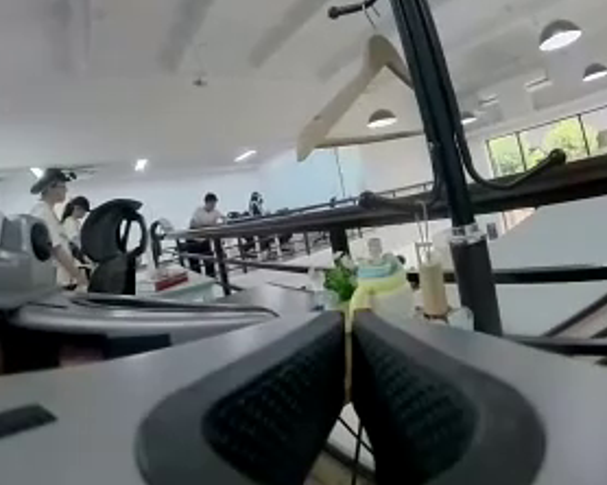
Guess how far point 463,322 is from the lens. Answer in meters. 0.367 m
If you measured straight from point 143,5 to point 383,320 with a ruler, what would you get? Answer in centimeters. 417.6 cm
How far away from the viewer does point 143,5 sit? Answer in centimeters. 287.8 cm
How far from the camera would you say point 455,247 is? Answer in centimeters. 39.7 cm
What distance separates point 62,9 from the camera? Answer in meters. 2.534 m
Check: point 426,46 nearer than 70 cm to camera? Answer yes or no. yes
